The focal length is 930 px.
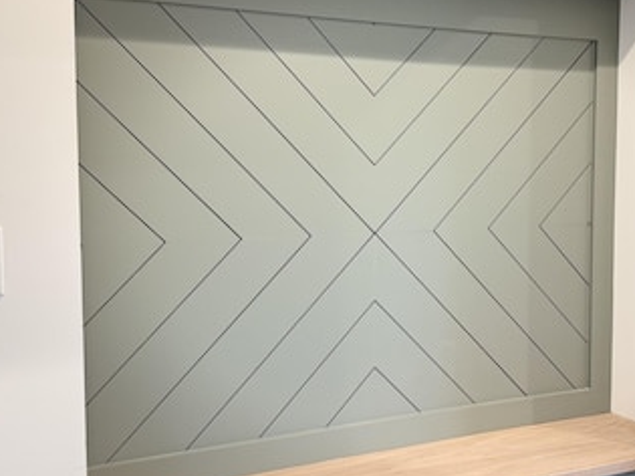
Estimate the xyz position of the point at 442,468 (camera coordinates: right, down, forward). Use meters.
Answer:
(0.36, 0.66, 2.62)

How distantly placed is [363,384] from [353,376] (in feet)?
0.14

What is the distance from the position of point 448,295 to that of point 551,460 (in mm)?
586

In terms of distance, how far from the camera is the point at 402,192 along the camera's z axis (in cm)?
278

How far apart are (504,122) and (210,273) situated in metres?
1.05

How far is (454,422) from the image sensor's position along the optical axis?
2891mm

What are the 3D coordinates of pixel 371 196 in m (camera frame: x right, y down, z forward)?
(0.16, -0.12, 2.74)

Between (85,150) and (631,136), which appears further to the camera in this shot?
(631,136)

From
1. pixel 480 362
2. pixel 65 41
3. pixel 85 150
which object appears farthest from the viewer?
pixel 480 362

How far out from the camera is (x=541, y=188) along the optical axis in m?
2.97

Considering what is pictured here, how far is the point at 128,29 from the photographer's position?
7.90ft

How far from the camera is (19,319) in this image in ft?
5.96

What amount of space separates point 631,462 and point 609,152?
3.38ft

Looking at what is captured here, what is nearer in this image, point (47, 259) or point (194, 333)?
point (47, 259)

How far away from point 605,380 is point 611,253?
44 centimetres

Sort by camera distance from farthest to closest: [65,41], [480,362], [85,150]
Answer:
[480,362], [85,150], [65,41]

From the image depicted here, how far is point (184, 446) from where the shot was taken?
101 inches

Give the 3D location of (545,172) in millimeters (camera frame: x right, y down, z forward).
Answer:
(744, -214, 2970)

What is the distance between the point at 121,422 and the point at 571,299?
4.89ft

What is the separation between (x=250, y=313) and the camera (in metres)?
2.62

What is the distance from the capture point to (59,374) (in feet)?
6.08

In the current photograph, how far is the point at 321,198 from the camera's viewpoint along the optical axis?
2675mm

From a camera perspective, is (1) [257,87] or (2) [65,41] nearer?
(2) [65,41]
